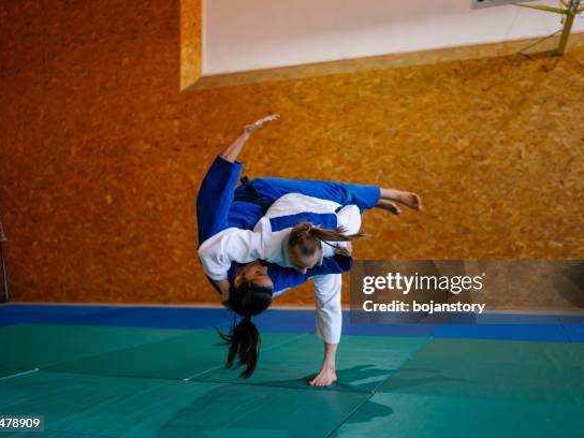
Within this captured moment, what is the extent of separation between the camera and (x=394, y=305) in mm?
6311

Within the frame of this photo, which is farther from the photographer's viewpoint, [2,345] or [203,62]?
[203,62]

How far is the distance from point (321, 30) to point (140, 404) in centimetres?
555

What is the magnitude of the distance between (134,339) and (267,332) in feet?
3.57

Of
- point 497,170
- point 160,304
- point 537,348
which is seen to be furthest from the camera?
point 160,304

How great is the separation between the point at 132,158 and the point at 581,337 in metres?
5.78

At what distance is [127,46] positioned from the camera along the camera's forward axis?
307 inches

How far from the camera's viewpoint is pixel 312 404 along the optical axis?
2528 mm

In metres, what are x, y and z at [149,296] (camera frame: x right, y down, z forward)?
(-1.88, 1.03, 7.54)

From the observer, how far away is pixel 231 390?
2.82 metres

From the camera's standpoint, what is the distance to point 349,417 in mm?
2340

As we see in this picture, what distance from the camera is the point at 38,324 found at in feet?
18.4

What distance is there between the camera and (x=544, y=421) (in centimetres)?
225

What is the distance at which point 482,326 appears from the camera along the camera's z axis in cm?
495

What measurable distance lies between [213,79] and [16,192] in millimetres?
3436

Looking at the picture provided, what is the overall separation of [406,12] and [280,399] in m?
5.38

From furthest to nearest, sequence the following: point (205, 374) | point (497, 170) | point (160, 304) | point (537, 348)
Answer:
point (160, 304) > point (497, 170) > point (537, 348) > point (205, 374)

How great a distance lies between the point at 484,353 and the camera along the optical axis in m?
3.72

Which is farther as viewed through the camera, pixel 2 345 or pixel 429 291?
pixel 429 291

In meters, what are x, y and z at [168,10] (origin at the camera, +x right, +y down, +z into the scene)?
(-1.65, -2.78, 7.57)

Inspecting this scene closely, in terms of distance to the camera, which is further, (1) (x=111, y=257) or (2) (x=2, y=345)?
(1) (x=111, y=257)

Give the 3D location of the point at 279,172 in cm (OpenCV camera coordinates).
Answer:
(-15, -57, 699)

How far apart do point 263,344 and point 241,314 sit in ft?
5.57
